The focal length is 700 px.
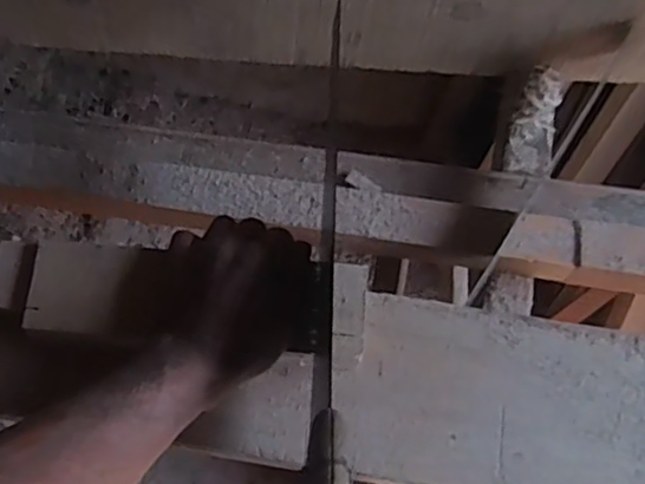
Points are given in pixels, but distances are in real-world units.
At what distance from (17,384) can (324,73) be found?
934 mm

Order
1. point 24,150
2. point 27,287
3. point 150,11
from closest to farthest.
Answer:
1. point 27,287
2. point 24,150
3. point 150,11

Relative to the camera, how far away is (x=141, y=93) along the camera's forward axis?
1249mm

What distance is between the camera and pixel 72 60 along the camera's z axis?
121.6cm

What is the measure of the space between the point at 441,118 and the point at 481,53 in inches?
19.60

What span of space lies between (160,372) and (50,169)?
12.91 inches

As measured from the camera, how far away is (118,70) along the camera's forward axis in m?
1.251

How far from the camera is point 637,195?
2.378 ft

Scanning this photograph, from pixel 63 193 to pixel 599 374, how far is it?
0.472 meters

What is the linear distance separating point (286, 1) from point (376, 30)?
0.095 m

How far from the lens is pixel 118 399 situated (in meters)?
0.358

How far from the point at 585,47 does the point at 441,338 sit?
373 mm

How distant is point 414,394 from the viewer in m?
0.509

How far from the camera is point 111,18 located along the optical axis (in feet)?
2.338

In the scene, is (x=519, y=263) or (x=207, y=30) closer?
(x=519, y=263)

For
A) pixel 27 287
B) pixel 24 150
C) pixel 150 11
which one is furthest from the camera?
pixel 150 11

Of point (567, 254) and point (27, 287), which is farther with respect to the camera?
point (567, 254)

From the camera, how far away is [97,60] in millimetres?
1237

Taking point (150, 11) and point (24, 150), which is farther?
point (150, 11)

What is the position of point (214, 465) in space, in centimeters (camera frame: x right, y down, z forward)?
(-18.0, 37.0, 110.4)

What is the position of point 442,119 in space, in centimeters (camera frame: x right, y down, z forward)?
(19.2, -19.9, 124.5)

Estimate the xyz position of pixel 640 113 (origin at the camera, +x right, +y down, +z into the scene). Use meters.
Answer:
(0.400, -0.157, 0.987)

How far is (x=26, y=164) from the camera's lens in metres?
0.637
